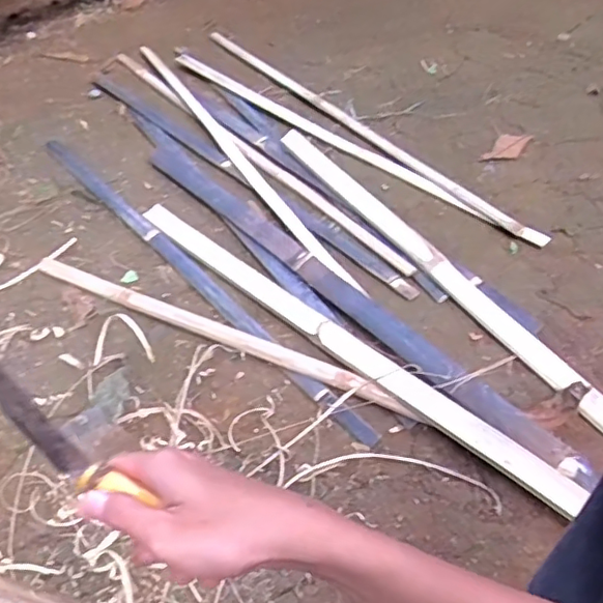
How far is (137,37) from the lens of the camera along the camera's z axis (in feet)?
4.735

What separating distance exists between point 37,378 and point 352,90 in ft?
2.935

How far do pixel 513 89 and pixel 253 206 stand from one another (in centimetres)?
67.7

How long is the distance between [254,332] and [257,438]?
0.180 metres

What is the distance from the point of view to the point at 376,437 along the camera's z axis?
85.6cm

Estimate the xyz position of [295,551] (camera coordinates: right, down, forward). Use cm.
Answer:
(-0.3, 12.8, 30.4)

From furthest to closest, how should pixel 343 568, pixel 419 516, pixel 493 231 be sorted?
1. pixel 493 231
2. pixel 419 516
3. pixel 343 568

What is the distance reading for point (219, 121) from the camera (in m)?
1.241

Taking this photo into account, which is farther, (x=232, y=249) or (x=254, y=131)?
(x=254, y=131)

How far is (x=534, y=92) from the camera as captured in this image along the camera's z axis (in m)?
1.323

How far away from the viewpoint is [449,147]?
123.2cm

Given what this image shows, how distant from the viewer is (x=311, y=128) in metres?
1.248

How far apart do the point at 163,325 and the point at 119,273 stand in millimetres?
140

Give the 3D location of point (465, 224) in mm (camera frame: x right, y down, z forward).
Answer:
(305, -143, 1106)

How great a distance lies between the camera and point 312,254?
101.5 centimetres

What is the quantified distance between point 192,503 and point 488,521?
592 millimetres

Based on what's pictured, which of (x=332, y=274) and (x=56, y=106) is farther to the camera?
(x=56, y=106)

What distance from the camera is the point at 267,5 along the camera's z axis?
1.535 meters

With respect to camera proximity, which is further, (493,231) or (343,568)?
(493,231)

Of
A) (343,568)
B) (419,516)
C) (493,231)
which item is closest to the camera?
(343,568)

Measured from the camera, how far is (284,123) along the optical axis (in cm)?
124.4

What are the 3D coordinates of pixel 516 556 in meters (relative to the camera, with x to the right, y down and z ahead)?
(0.277, 0.329, 0.767)
